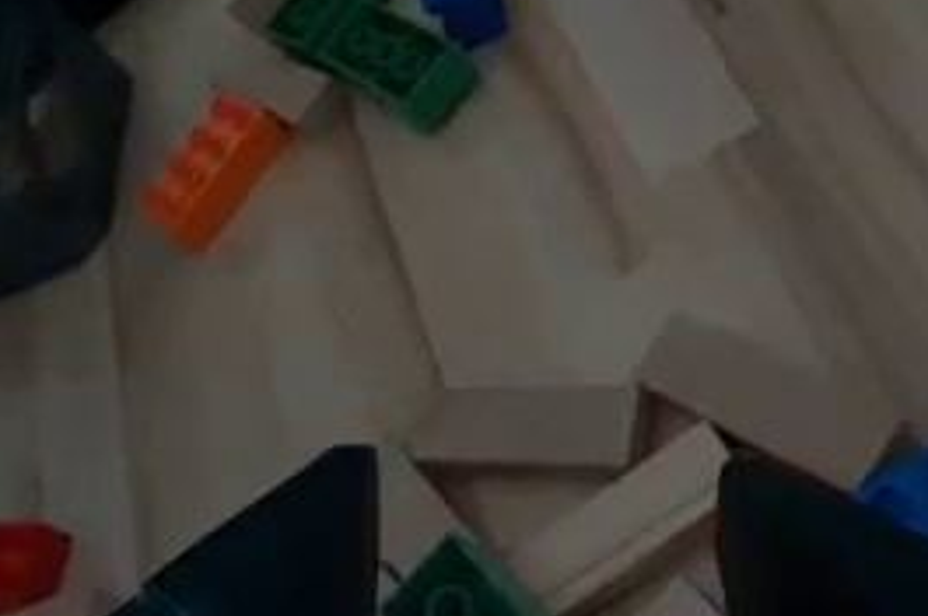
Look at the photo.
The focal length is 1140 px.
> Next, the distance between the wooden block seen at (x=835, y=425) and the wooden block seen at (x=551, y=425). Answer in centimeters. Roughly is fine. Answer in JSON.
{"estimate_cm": 8}
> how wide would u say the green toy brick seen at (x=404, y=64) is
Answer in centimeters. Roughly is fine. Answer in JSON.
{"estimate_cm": 3}
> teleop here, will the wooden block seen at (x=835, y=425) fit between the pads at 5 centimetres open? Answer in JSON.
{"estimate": true}
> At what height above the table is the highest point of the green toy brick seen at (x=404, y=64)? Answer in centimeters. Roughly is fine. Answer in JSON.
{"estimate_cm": 2}
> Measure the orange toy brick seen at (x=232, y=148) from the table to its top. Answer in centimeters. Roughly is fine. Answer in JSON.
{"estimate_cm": 2}
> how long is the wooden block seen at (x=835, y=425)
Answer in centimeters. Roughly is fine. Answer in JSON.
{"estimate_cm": 7}
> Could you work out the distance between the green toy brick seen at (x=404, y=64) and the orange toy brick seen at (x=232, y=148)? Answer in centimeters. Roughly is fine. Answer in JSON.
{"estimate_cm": 9}
